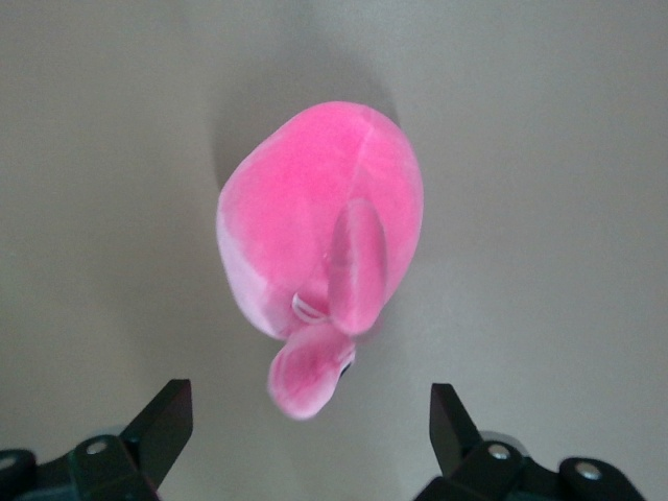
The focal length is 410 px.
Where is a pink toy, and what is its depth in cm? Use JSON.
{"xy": [318, 223], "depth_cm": 21.3}
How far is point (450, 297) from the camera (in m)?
0.367
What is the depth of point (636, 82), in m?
0.295
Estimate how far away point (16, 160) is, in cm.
34.3
